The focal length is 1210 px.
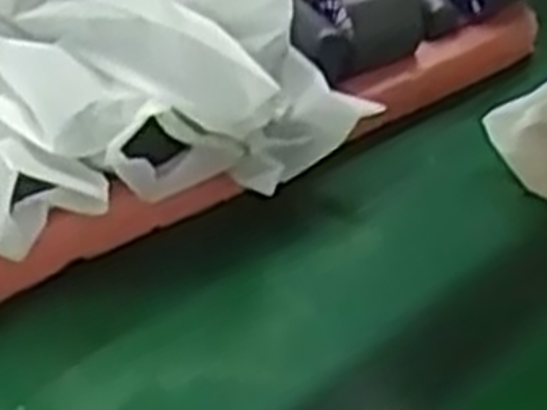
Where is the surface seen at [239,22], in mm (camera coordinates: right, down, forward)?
(-19, -101, 684)

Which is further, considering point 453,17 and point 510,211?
point 453,17

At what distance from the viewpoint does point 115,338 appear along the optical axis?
0.724 metres

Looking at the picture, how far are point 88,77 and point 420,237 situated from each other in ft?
0.716

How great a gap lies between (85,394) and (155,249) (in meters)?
0.096

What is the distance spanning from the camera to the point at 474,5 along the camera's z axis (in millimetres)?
805

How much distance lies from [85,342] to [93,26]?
0.608 ft

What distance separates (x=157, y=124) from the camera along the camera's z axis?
657 mm

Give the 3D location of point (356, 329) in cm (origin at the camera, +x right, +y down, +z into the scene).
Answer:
(5.0, 7.5, 72.6)

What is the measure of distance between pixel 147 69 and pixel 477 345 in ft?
0.751

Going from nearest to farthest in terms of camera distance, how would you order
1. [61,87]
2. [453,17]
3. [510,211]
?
[61,87], [510,211], [453,17]

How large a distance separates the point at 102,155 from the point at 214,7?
114 millimetres

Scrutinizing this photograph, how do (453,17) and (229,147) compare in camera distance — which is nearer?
(229,147)

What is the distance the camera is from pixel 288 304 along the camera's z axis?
732 mm

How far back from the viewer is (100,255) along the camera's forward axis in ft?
2.258

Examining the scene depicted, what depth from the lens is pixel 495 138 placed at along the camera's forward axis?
2.341ft

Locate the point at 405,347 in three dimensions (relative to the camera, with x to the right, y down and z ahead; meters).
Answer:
(0.070, 0.075, 0.629)

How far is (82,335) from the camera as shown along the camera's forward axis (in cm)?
71.6

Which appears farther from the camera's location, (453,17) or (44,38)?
(453,17)

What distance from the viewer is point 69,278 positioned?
70.9 centimetres

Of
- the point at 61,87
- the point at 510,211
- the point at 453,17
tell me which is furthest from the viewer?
the point at 453,17

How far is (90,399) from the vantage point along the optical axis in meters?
0.720

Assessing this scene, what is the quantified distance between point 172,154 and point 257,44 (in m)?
0.078
